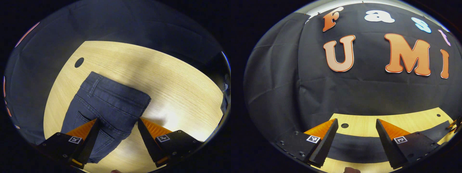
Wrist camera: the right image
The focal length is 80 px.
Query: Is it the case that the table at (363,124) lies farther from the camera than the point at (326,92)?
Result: No
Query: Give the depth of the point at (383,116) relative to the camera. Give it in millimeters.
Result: ~558 millimeters
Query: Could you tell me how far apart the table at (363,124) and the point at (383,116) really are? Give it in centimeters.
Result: ~20.5 centimeters
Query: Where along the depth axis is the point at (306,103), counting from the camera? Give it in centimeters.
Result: ~70.6 centimeters
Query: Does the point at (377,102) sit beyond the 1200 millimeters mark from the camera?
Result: No
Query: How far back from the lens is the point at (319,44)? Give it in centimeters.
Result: ~54.2 centimeters
